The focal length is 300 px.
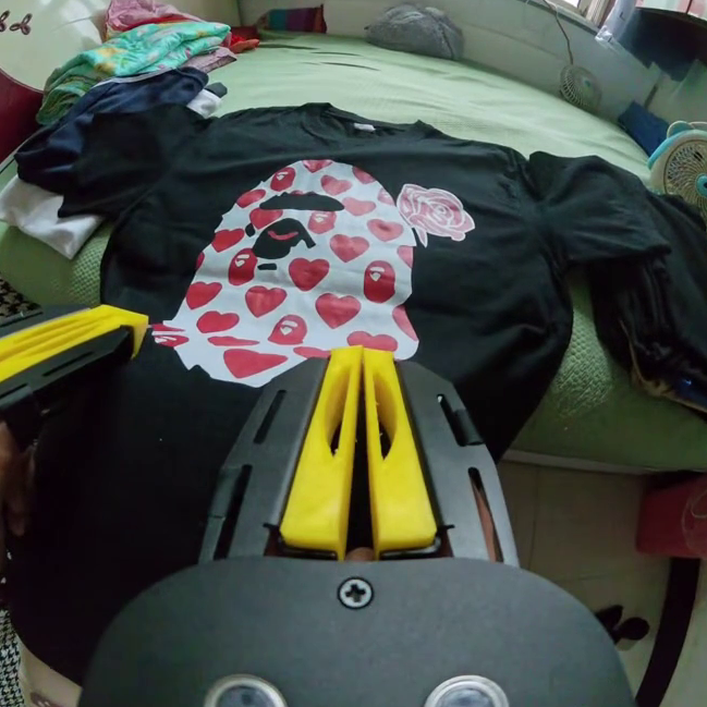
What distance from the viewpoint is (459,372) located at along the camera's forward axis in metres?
0.241

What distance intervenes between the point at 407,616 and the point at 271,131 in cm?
54.0

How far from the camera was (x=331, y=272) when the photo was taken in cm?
27.8

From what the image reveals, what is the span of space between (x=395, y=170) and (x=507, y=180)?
0.165 metres

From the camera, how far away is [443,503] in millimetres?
63

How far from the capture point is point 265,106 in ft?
1.443

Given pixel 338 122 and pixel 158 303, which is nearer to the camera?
pixel 158 303

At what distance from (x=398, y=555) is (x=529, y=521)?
2.518 ft

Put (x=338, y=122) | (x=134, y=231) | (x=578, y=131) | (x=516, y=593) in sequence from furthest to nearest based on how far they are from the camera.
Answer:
(x=578, y=131) → (x=338, y=122) → (x=134, y=231) → (x=516, y=593)

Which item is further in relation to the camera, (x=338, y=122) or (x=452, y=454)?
(x=338, y=122)

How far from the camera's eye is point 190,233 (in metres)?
0.307

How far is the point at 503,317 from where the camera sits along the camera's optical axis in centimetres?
26.2

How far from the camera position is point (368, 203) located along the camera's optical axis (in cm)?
32.8

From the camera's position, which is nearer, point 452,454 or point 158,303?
point 452,454

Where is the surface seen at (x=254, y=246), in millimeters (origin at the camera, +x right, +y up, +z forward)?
(-102, 110, 294)

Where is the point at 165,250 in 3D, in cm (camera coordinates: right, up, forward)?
(-21.4, 11.8, 29.8)

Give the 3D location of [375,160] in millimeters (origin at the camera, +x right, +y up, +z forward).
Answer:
(27, 260, 365)

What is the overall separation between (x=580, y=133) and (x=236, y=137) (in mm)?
934

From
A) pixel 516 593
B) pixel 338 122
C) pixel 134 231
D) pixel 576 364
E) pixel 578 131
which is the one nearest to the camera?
pixel 516 593

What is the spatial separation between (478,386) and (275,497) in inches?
8.62

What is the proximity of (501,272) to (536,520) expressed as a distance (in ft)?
2.129

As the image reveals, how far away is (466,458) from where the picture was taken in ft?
0.239

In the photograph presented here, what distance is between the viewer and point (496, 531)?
0.058 metres
